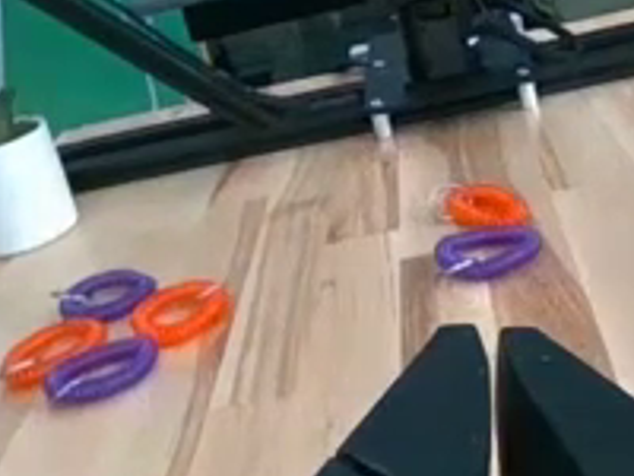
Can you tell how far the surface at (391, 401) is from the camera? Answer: Roughly 8.6 cm.
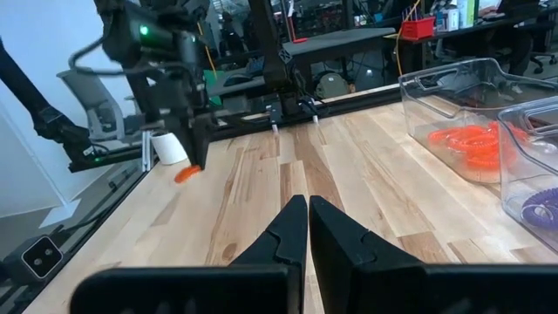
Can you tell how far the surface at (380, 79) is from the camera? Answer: Roughly 279.5 cm.
